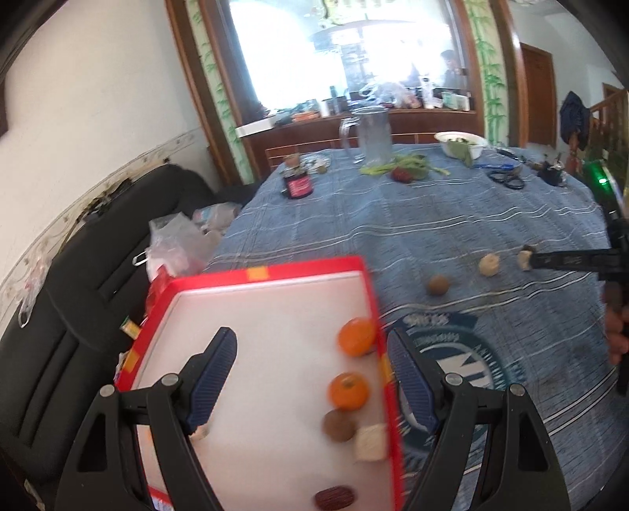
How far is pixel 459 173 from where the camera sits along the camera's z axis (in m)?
0.444

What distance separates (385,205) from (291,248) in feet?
0.571

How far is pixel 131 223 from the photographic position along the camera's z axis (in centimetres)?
84.4

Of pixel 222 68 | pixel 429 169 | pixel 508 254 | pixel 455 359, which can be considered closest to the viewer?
pixel 455 359

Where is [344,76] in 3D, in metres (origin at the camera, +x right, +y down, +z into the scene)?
(0.168, -0.990, 0.978)

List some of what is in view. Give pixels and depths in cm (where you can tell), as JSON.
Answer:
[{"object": "pale cube", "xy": [370, 443], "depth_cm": 12.5}, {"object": "red date", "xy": [334, 498]}, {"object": "brown round fruit", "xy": [339, 425], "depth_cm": 14.0}, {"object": "red tray", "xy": [307, 264], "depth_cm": 27.7}]

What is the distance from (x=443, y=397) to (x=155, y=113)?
1711mm

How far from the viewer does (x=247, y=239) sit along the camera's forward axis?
0.400 meters

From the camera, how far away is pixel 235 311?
26.8cm

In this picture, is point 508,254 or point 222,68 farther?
point 222,68

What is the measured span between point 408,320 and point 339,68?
1313 millimetres

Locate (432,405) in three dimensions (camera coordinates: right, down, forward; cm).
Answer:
(3.9, 4.5, 6.2)

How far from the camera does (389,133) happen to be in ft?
1.568

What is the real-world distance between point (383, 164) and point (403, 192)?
136mm

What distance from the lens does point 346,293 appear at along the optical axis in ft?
0.863

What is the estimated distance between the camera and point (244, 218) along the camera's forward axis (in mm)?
463

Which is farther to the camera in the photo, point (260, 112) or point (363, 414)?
point (260, 112)

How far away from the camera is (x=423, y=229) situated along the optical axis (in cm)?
32.2
